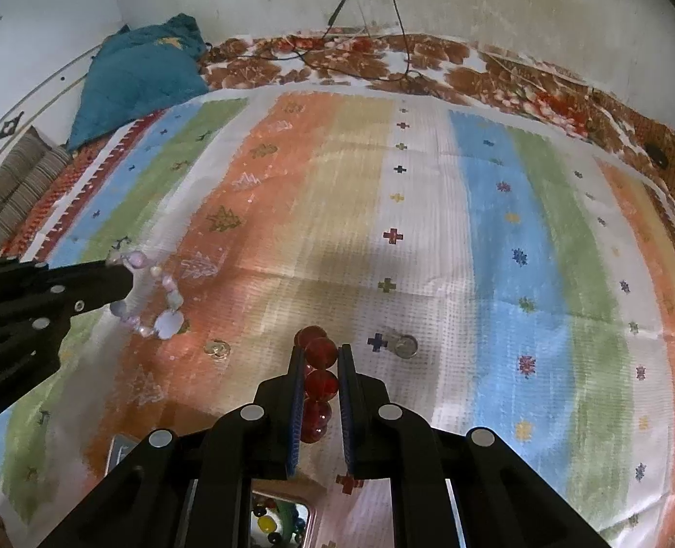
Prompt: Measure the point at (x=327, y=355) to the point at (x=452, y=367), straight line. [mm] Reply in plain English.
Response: Taking depth into account, the point at (x=327, y=355) and the point at (x=452, y=367) are 150 mm apart.

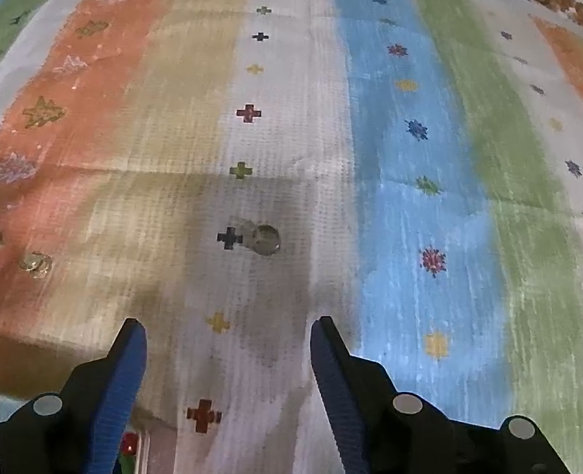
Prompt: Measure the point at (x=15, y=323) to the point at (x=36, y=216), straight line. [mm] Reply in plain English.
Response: Taking depth into account, the point at (x=15, y=323) and the point at (x=36, y=216) are 84 mm apart.

